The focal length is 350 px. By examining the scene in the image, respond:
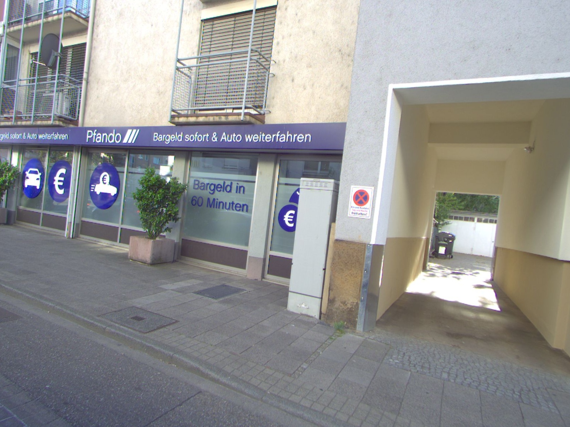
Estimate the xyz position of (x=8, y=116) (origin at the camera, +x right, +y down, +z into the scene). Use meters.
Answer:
(-8.48, -2.86, 10.47)

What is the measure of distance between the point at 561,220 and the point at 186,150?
6.74m

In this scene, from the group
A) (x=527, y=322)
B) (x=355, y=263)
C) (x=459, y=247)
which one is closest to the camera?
(x=355, y=263)

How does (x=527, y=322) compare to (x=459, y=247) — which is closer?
(x=527, y=322)

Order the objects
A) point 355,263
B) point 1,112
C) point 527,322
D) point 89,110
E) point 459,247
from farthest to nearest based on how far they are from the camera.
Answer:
point 459,247
point 1,112
point 89,110
point 527,322
point 355,263

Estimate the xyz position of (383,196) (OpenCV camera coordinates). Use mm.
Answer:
(1269, -209, 4629)

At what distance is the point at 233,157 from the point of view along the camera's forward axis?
8.27 m

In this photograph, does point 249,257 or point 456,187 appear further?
point 456,187

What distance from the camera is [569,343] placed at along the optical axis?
4922 millimetres

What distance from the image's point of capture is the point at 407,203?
692 centimetres

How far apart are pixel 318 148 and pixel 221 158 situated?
349cm

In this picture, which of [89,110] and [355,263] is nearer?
[355,263]

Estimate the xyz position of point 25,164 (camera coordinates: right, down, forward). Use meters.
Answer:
(-8.13, -1.49, 10.70)

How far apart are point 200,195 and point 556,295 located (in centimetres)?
675

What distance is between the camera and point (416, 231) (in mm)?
9144

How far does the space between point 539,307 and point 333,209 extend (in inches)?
167

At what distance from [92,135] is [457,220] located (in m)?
26.1

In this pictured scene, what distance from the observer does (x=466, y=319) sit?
6.15 metres

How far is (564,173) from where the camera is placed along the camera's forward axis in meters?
5.43

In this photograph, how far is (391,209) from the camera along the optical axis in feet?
16.4

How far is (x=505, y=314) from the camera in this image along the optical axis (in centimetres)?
697

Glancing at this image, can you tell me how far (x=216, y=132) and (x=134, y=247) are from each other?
285 centimetres

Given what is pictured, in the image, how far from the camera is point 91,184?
9309 mm
